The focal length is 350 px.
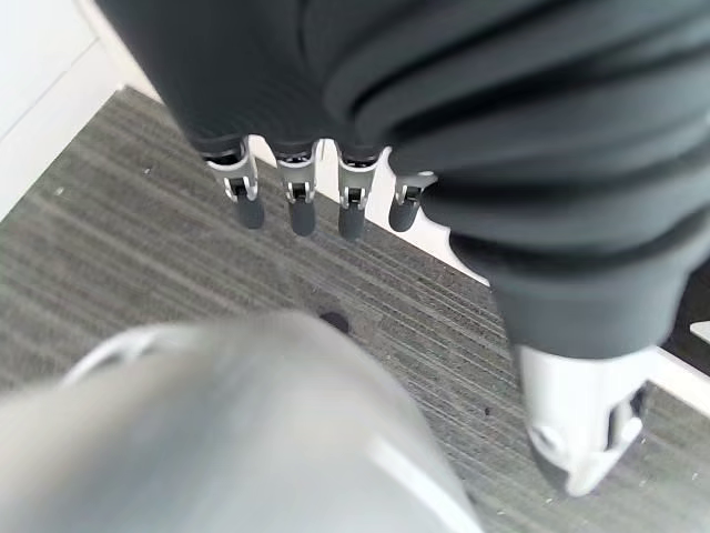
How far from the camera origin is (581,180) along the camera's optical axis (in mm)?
67

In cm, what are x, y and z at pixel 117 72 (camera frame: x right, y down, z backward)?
(-44.4, -38.7, -61.7)

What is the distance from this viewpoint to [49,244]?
56.7cm

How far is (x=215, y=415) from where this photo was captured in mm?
207

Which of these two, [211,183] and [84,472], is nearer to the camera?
[84,472]

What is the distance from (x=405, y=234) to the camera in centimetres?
63.6

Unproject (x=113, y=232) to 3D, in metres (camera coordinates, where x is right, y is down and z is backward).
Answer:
(-0.424, -0.093, -0.586)

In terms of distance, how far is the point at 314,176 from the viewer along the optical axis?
139 millimetres

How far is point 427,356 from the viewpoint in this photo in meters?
0.619

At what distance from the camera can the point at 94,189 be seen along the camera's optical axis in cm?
59.4

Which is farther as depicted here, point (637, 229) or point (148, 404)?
point (148, 404)

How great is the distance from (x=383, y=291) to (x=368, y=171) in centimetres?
49.4

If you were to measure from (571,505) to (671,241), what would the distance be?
2.362 feet

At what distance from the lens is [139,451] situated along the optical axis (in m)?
0.177

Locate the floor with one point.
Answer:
(99, 243)

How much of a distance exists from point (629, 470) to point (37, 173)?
116.7cm

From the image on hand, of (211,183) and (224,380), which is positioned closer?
(224,380)
